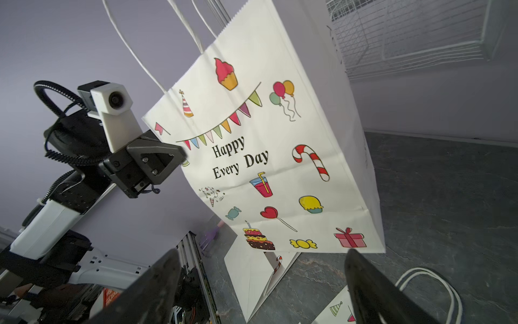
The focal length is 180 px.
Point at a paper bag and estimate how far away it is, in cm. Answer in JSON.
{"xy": [259, 112], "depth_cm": 15.7}
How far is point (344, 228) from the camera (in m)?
0.195
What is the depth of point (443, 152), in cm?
43.7
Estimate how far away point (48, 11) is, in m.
0.531
